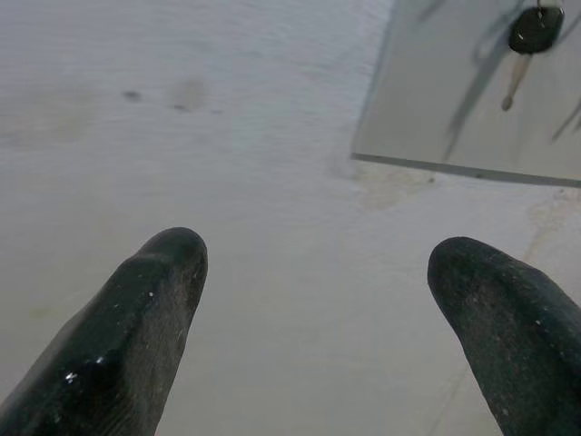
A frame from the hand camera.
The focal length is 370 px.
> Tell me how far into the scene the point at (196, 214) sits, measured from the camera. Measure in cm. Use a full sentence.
The z-distance from the camera to the point at (196, 214) is 33.9 cm.
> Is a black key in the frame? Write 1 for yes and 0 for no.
1
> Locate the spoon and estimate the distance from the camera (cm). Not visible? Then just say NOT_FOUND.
NOT_FOUND
